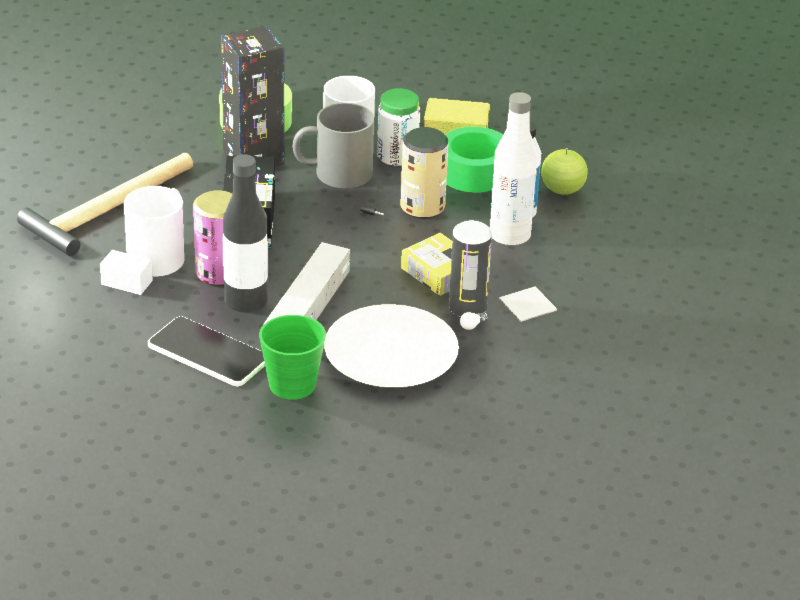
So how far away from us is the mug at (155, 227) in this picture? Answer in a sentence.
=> It's about 3.05m away.
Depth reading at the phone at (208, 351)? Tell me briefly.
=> 2.95m or so.
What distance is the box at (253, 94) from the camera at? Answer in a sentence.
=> It's about 3.24m away.
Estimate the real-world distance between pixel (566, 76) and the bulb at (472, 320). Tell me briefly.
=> Around 0.71m, point to point.
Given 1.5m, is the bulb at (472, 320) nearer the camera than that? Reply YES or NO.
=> NO
